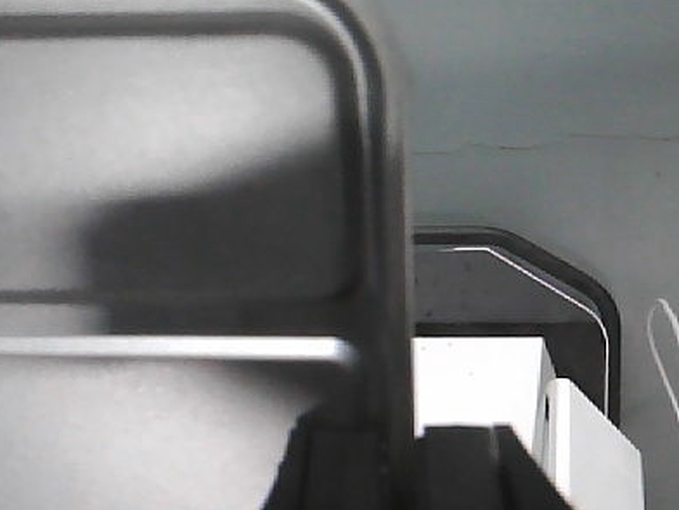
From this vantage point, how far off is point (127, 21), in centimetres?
Approximately 12.6 centimetres.
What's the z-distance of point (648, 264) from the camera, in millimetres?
Maybe 1189 millimetres.
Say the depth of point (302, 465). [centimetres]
Roughly 10.8 centimetres.
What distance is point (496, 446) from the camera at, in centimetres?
Depth: 11.0 centimetres.
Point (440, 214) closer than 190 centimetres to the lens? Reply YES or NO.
YES.
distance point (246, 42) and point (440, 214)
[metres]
Best guess: 1.136 metres.
